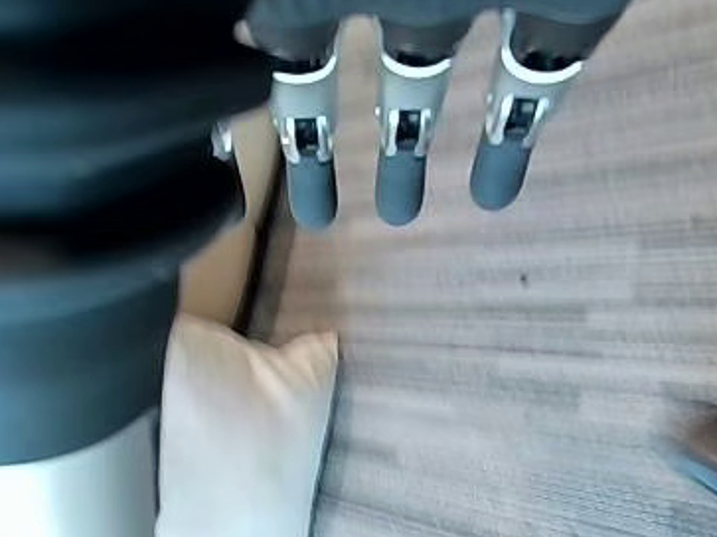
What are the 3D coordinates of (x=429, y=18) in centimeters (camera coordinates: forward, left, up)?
(8.9, -0.9, 3.2)

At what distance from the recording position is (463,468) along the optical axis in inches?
26.79

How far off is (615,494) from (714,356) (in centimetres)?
15.1

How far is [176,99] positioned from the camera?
0.053 m

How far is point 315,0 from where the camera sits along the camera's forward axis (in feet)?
0.261

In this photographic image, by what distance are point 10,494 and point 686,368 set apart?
0.637 meters

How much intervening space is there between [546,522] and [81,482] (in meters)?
0.645

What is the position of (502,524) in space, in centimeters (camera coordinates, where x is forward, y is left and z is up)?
(64.3, -14.9, -26.5)

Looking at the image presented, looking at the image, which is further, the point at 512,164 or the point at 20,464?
the point at 512,164

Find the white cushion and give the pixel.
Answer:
(236, 470)

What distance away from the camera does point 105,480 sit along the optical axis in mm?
61

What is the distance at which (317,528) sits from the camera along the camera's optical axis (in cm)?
73.7

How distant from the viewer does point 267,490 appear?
75.5 centimetres

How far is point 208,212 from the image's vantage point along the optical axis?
6.2cm

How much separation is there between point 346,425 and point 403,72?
26.04 inches

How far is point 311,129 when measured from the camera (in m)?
0.160

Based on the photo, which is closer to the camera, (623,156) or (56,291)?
(56,291)

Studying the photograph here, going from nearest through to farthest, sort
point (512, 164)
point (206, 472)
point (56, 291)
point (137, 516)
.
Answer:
1. point (56, 291)
2. point (137, 516)
3. point (512, 164)
4. point (206, 472)
